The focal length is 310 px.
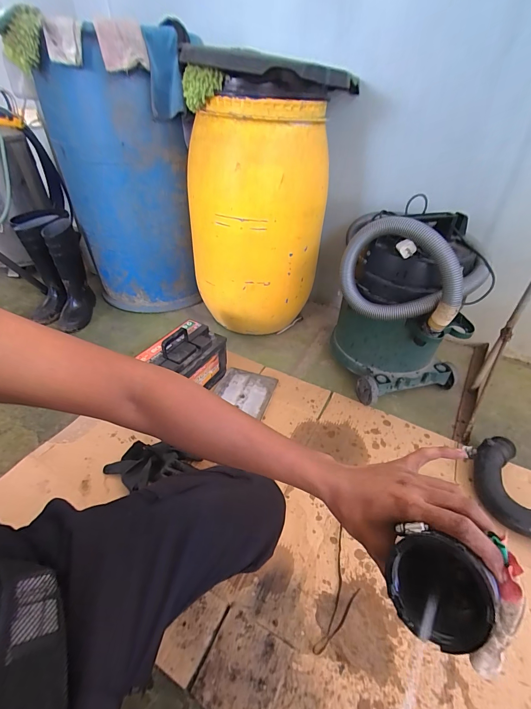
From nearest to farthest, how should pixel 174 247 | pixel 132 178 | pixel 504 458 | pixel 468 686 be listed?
pixel 468 686, pixel 504 458, pixel 132 178, pixel 174 247

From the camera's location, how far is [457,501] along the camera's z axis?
0.300 meters

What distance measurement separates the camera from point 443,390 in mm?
1127

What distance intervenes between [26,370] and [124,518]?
0.284m

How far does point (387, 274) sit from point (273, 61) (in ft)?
1.934

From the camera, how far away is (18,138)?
54.97 inches

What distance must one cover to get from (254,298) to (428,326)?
1.855 ft

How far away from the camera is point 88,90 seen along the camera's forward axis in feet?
3.020

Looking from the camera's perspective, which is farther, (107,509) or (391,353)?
(391,353)

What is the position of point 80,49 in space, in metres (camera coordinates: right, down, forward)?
(-0.487, -0.802, 0.827)

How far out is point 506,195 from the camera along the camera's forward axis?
1164 millimetres

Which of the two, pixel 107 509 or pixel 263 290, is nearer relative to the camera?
pixel 107 509

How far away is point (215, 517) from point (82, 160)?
1.193 metres

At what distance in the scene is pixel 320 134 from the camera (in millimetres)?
904

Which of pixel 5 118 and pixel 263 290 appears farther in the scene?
pixel 5 118

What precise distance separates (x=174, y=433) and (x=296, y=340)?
3.121 feet

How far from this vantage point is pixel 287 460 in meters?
0.355

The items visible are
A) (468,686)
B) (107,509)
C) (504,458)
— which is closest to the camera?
(107,509)

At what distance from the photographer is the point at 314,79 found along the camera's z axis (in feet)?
2.519

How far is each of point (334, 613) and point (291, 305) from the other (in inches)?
35.78

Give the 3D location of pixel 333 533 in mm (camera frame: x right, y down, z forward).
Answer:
(159, 417, 733)

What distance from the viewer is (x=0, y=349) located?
0.829 ft

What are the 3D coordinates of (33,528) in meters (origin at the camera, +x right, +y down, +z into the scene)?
(-0.331, 0.248, 0.448)
